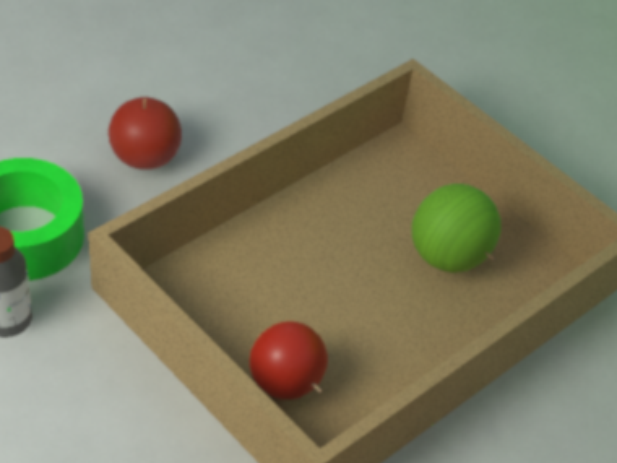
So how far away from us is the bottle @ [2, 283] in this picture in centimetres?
Approx. 102.5 cm.
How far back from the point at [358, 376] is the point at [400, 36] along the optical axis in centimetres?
Approx. 33.1 cm.
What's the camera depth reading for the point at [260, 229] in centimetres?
Approx. 119.0 cm.
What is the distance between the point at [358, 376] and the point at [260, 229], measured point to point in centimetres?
Approx. 18.9 cm.
